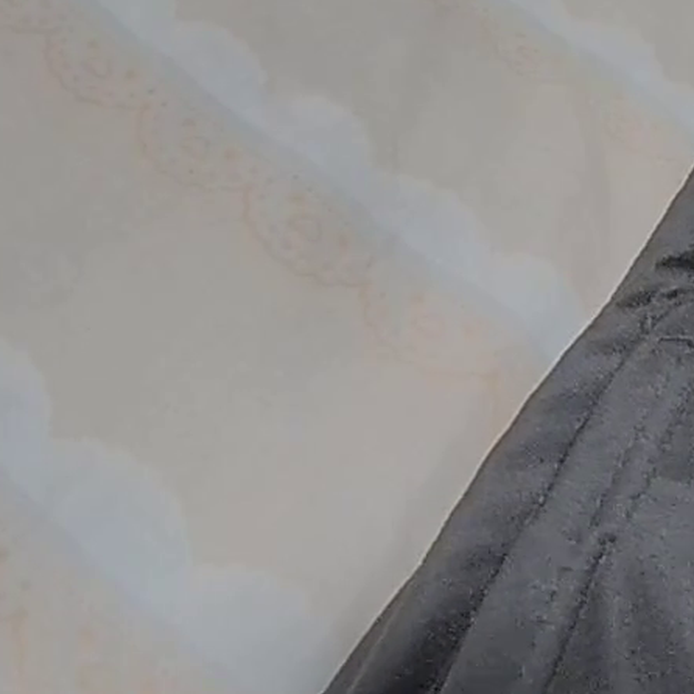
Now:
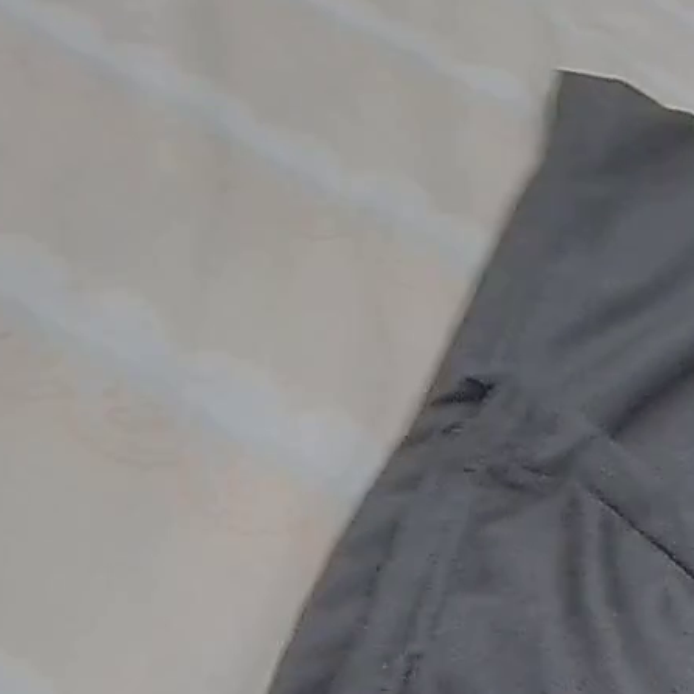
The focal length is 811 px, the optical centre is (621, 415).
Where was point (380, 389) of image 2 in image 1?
[593, 247]
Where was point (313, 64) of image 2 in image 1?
out of view
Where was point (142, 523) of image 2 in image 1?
[313, 342]
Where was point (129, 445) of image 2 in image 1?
[311, 256]
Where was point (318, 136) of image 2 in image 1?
out of view
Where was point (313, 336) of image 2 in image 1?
[527, 179]
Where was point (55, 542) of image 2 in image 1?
[212, 346]
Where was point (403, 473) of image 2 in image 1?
[610, 340]
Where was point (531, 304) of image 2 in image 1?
out of view
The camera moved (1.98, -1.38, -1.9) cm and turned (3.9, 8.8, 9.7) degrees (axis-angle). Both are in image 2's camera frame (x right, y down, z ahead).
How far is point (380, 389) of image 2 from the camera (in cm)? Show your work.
Same point in image 1: (593, 247)
Lens distortion: small
With the camera's turn undone = (593, 247) rotated by (-3.9, -8.8, -9.7) degrees = (444, 319)
Parallax in y = 319 - 389 = -70 px
Pixels from centre = 319 - 415 = -96 px
Depth = (focal length · move down - pixels from centre · move ahead) / parallax = (811 · (-1.38) - (-96) · (-1.9)) / (-70) = (-1119.18 - 182.4) / (-70) = -1301.58 / (-70) = 18.6 cm
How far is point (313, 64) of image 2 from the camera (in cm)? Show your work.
Same point in image 1: out of view, so can't triangulate
Depth by eye ≈ 23.6 cm
